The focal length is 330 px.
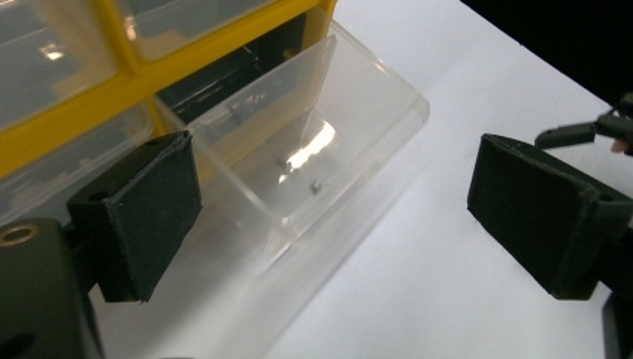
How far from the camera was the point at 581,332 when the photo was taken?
0.832 ft

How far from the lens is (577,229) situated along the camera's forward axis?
6.6 cm

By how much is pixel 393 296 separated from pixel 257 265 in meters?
0.102

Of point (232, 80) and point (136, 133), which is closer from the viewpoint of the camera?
point (136, 133)

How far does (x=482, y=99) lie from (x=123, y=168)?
0.366 m

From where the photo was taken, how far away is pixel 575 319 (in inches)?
10.14

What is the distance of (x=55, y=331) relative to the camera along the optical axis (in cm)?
4.4

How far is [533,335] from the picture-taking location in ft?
0.805

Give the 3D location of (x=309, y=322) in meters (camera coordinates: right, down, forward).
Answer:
(-0.005, 0.097, 0.221)

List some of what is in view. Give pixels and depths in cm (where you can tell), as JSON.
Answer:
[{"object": "clear plastic drawer", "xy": [299, 160]}, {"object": "yellow organizer", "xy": [187, 56], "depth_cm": 15.2}, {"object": "white table", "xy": [478, 81], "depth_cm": 36.1}]

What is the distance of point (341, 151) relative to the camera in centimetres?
28.6

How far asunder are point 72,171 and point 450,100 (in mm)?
327

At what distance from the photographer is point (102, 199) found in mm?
65

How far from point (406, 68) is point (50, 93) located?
31.5cm

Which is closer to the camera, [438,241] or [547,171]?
[547,171]

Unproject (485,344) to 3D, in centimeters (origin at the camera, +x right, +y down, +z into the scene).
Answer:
(12.4, 12.1, 23.6)

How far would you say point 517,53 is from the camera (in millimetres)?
399

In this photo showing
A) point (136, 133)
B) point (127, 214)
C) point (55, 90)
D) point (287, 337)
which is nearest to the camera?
point (127, 214)
